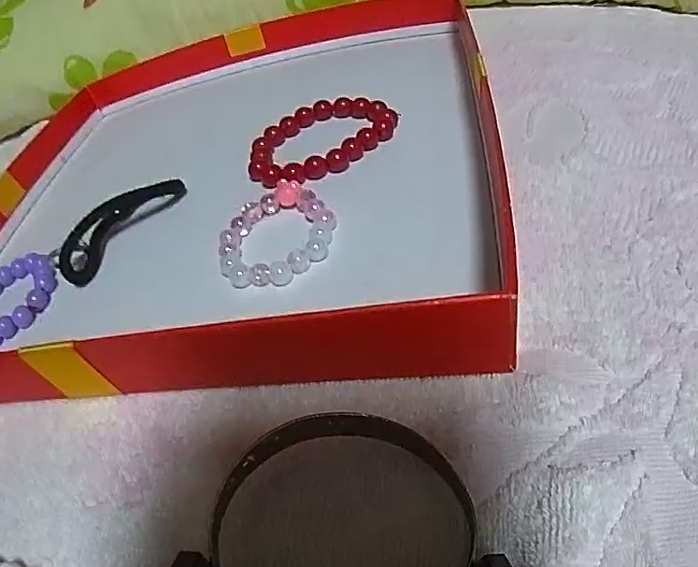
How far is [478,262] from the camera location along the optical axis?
0.180 meters

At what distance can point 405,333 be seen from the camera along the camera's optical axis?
0.472 feet

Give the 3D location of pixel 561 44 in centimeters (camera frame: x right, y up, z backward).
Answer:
(12.6, 15.1, -31.3)

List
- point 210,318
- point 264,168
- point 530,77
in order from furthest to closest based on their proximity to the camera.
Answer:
point 530,77, point 264,168, point 210,318

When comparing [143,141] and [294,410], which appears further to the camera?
[143,141]

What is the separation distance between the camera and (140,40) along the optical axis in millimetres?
410

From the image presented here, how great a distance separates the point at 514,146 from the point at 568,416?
0.135 m

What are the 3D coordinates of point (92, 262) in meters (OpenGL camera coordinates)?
(-0.108, 0.013, -0.228)

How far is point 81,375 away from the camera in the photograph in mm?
170

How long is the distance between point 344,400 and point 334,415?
1.3 cm

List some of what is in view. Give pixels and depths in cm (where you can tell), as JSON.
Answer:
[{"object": "brown bangle", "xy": [340, 550]}, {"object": "purple bead bracelet", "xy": [8, 303]}, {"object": "black hair clip", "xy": [120, 217], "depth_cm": 24.3}, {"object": "dark red bead bracelet", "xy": [322, 141]}, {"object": "red box lid", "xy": [325, 353], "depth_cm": 15.2}, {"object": "pale pink bead bracelet", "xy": [277, 242]}]

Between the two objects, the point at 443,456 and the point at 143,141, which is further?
the point at 143,141

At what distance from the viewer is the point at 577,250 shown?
184 millimetres

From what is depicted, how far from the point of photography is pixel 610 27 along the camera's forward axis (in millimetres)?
330

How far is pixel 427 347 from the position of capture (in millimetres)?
146

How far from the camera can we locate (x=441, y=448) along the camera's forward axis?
139 millimetres

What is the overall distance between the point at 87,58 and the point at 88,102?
74mm

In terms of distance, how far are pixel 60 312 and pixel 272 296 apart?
98 mm
